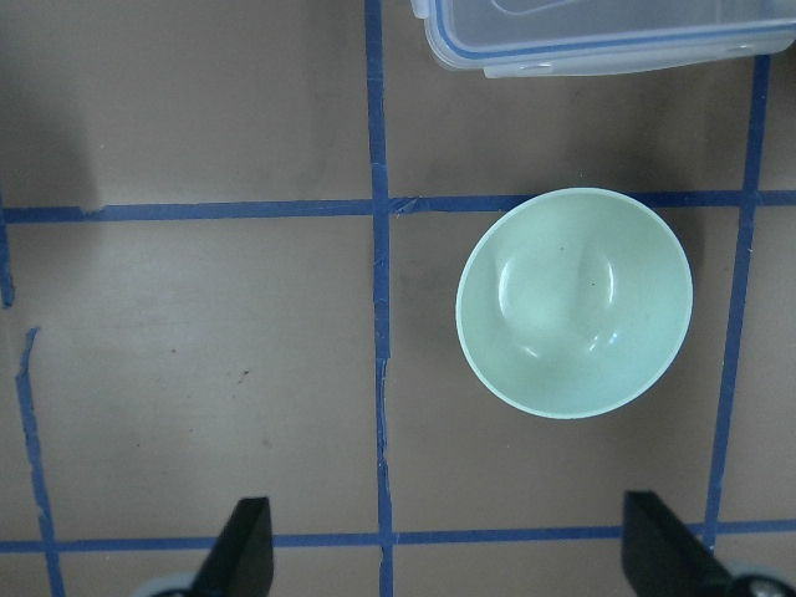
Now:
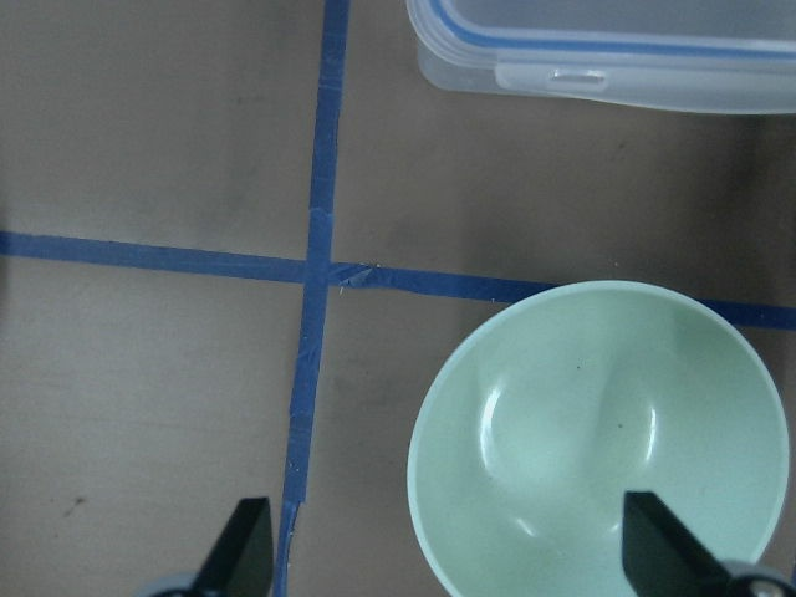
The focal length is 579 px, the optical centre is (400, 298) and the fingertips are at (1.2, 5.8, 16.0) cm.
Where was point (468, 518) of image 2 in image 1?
[496, 350]
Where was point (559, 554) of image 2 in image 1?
[555, 366]
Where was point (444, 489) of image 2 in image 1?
[480, 333]
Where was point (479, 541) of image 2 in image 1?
[504, 362]
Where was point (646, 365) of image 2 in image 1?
[605, 242]
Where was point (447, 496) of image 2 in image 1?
[483, 338]
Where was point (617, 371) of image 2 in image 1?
[587, 248]
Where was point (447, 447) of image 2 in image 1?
[479, 307]
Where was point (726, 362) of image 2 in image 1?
[650, 233]
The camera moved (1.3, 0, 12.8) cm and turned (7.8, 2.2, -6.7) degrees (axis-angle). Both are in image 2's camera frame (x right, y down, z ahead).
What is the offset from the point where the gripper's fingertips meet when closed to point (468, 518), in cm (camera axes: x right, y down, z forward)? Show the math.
In image 1: (496, 350)
Lens distortion: small
Corrected for the turn = (496, 350) rotated by (-7.8, -2.2, 6.7) degrees = (464, 440)
Parallax in y = 440 - 518 = -78 px
Pixels from centre = 440 - 298 = 142 px
Depth = (focal length * move down - pixels from centre * move ahead) / parallax = (579 * 0 - 142 * 12.8) / (-78) = (0 - 1817.6) / (-78) = -1817.6 / (-78) = 23.3 cm
Right of the camera = (x - centre x) * depth / focal length = (468 - 400) * 23.3 / 579 = 2.7 cm
Down from the camera = (y - centre y) * depth / focal length = (518 - 298) * 23.3 / 579 = 8.9 cm
From the fingertips = (right, down, depth) - fingertips = (2.7, 8.9, 23.3) - (1.2, 5.8, 16.0) = (1.5, 3.1, 7.3) cm
Is that point where the fingertips would close? no
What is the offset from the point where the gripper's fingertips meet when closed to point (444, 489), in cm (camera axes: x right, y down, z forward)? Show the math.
In image 1: (480, 333)
Lens distortion: small
Corrected for the turn = (480, 333) rotated by (-7.8, -2.2, 6.7) degrees = (449, 421)
Parallax in y = 421 - 489 = -68 px
Pixels from centre = 421 - 298 = 123 px
Depth = (focal length * move down - pixels from centre * move ahead) / parallax = (579 * 0 - 123 * 12.8) / (-68) = (0 - 1574.4) / (-68) = -1574.4 / (-68) = 23.2 cm
Right of the camera = (x - centre x) * depth / focal length = (444 - 400) * 23.2 / 579 = 1.8 cm
Down from the camera = (y - centre y) * depth / focal length = (489 - 298) * 23.2 / 579 = 7.7 cm
From the fingertips = (right, down, depth) - fingertips = (1.8, 7.7, 23.2) - (1.2, 5.8, 16.0) = (0.6, 1.9, 7.2) cm
Is that point where the fingertips would close? no
